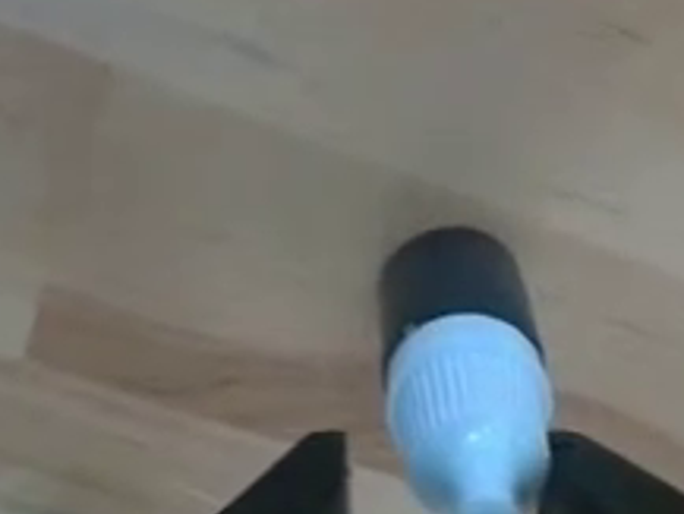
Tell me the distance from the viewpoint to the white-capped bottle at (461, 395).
10.1cm
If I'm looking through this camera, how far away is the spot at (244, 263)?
13.4cm
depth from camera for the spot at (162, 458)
14.8cm
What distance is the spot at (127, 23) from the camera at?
12.1cm
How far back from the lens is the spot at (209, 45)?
12.2cm
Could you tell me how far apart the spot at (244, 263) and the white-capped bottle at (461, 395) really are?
4.3cm
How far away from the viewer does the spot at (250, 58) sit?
12.3cm
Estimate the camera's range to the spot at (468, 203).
13.1cm
